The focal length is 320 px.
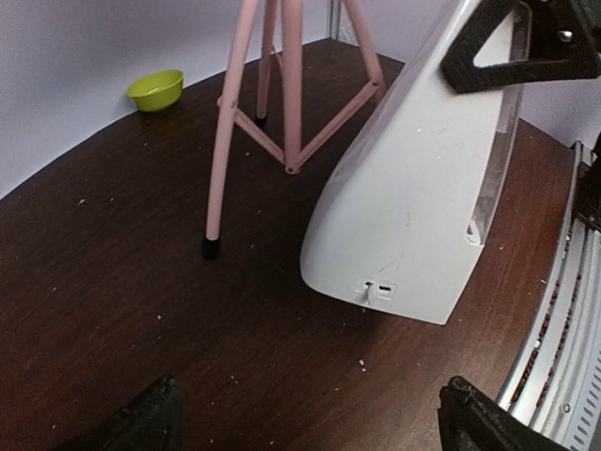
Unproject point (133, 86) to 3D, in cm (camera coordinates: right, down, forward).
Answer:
(-33.4, -28.3, 49.5)

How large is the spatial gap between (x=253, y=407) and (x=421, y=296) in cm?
16.0

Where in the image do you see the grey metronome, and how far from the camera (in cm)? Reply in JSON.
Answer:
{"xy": [414, 208], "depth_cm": 16.2}

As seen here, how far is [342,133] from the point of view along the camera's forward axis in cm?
46.4

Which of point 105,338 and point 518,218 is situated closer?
point 105,338

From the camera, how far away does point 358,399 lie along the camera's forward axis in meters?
0.235

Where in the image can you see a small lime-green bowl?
[156, 90]

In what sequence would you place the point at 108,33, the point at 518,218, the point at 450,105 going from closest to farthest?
the point at 450,105 → the point at 518,218 → the point at 108,33

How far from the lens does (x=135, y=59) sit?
479 mm

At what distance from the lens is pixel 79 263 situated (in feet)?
1.006

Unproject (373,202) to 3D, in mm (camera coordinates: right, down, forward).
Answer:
(34, -17, 165)

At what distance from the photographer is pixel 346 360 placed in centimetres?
25.7

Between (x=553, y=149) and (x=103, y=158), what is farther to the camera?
(x=553, y=149)

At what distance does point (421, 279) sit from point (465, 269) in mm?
28

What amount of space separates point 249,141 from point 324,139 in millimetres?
167

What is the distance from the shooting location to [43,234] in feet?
1.085

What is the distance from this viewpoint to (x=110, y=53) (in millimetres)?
434

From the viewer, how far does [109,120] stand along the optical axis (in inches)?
19.89

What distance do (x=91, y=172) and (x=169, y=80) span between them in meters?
0.246
